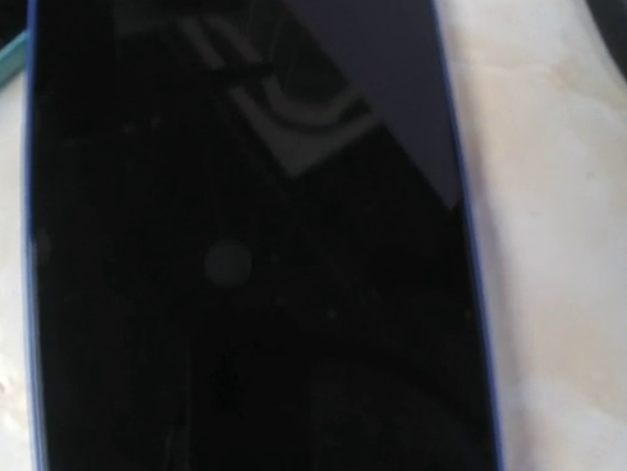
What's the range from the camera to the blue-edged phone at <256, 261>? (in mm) Maybe 102 mm.
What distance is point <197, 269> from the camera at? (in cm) Depth: 10.0 cm.
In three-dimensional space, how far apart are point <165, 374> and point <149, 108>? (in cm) I get 4.3 cm.
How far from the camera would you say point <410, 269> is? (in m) Close to 0.104 m.
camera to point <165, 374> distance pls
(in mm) Depth: 96 mm.
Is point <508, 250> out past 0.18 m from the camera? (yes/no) No
